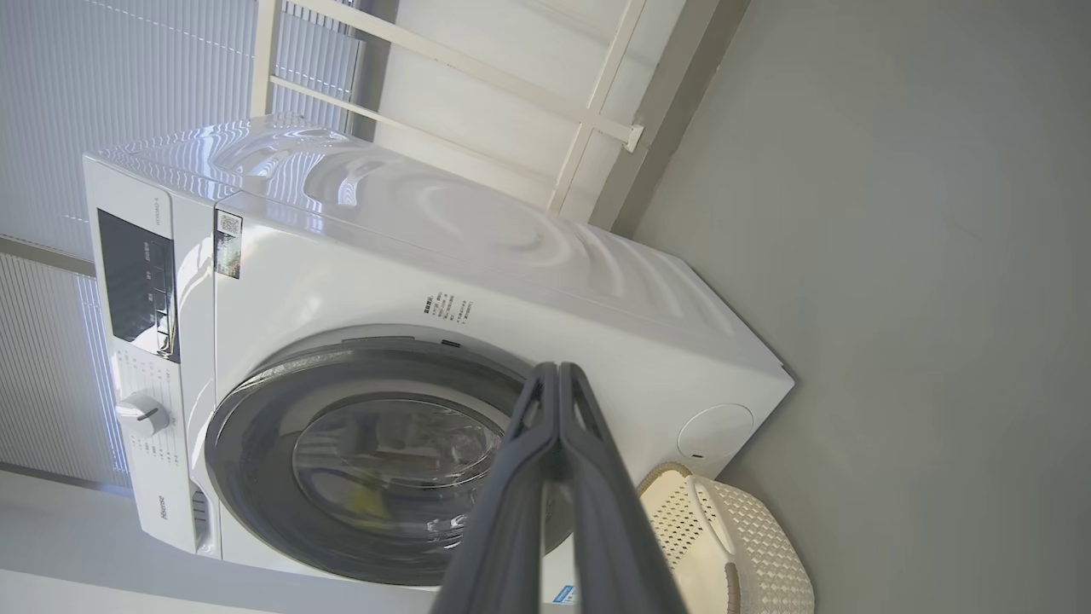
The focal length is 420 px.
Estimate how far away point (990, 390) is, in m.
0.35
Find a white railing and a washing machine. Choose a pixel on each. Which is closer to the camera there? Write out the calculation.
White railing: at (585, 113), depth: about 108.7 cm
Washing machine: at (343, 292), depth: about 40.9 cm
Comparison: 40.9 < 108.7
Answer: washing machine
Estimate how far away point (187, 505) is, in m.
0.54
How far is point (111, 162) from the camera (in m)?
0.36
